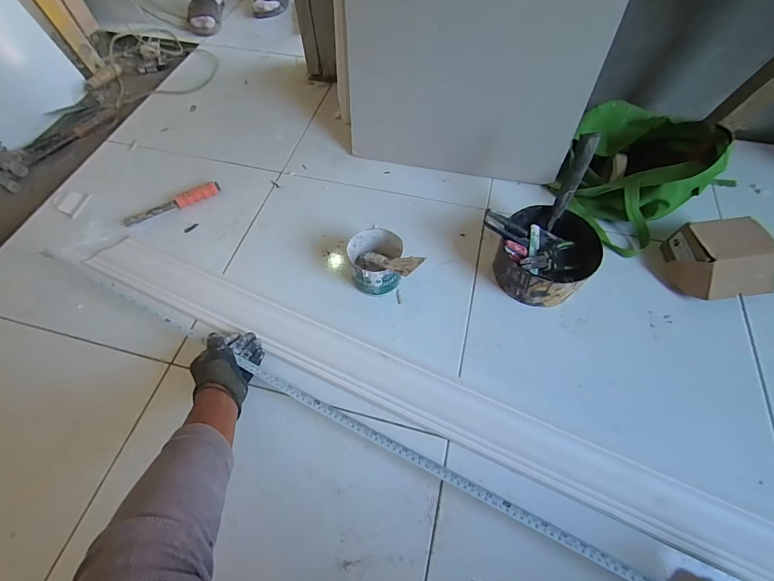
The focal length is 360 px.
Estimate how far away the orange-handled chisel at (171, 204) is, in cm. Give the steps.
Endpoints: (123, 223), (219, 185)
True size ≈ 23.0 cm
Size in the image = √((219 - 123)² + (223 - 185)²) = 103 px
Depth = focal length · true size / size in the image = 360 · 23.0 / 103 = 80.4 cm
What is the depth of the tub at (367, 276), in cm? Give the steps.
Endpoints: (374, 227), (374, 295)
True size ≈ 13.0 cm
Size in the image = 295 - 227 = 68 px
Depth = focal length · true size / size in the image = 360 · 13.0 / 68 = 68.8 cm
